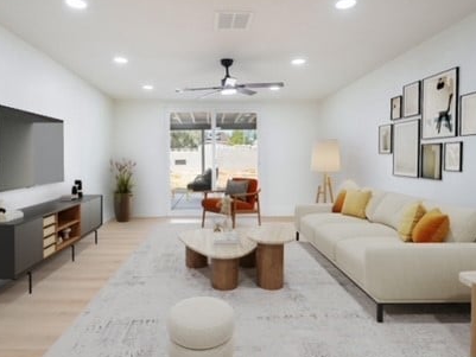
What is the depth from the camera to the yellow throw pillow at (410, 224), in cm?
317.4
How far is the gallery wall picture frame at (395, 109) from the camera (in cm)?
444.9
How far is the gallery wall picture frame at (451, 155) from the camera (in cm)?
340.9
